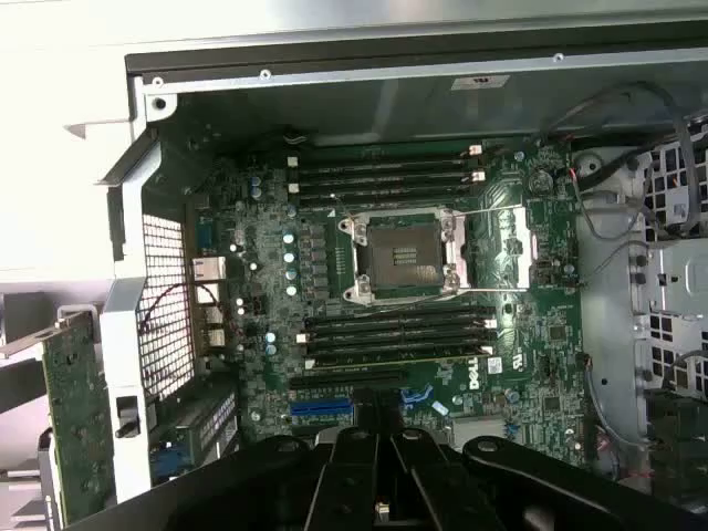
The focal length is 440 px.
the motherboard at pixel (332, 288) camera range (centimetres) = 35
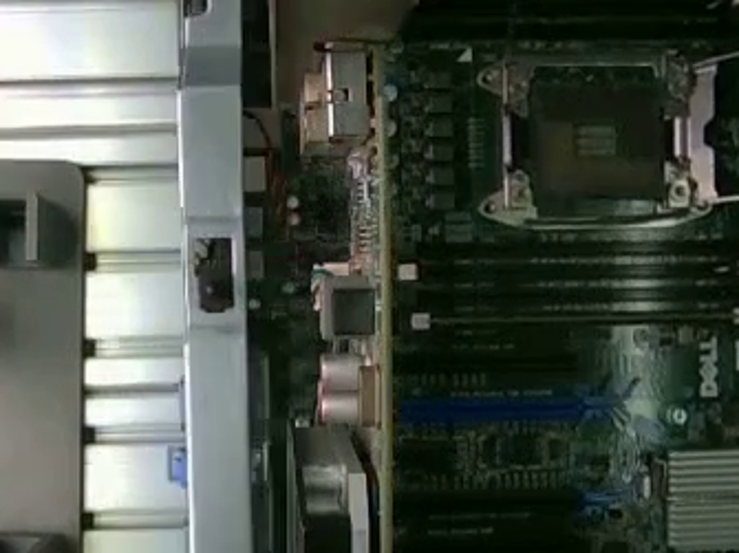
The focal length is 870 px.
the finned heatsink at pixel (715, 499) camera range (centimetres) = 38
